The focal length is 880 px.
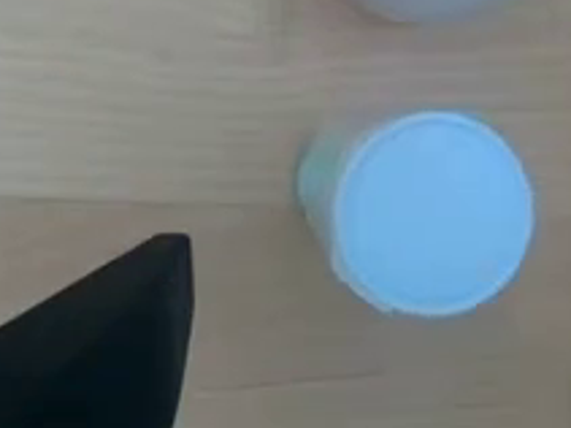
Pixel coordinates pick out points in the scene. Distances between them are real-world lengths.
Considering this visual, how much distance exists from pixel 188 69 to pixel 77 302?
8.4 centimetres

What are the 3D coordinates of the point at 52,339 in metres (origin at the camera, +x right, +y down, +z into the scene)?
(-0.020, 0.011, 0.080)

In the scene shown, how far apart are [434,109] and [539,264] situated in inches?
1.50

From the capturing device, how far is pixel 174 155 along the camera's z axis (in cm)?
16.5

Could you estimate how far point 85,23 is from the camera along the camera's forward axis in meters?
0.161

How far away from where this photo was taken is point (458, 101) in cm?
17.0

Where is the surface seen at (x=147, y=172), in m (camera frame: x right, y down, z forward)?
(-0.025, -0.008, 0.165)

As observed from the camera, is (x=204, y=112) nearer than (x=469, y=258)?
No

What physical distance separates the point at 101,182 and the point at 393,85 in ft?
0.192

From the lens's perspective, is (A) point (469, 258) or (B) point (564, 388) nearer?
(A) point (469, 258)

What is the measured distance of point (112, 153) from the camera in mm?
164

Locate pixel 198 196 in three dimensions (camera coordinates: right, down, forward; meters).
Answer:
(-0.016, -0.004, 0.166)

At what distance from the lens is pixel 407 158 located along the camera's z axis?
107mm

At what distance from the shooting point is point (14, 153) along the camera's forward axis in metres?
0.162

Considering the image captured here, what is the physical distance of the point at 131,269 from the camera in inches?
3.82

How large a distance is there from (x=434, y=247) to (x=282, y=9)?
0.243ft

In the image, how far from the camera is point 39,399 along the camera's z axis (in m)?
0.069

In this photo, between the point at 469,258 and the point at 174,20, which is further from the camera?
the point at 174,20

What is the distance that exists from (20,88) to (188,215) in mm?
38

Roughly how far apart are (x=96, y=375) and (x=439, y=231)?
4.8 cm

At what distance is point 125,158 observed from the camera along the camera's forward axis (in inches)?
6.47
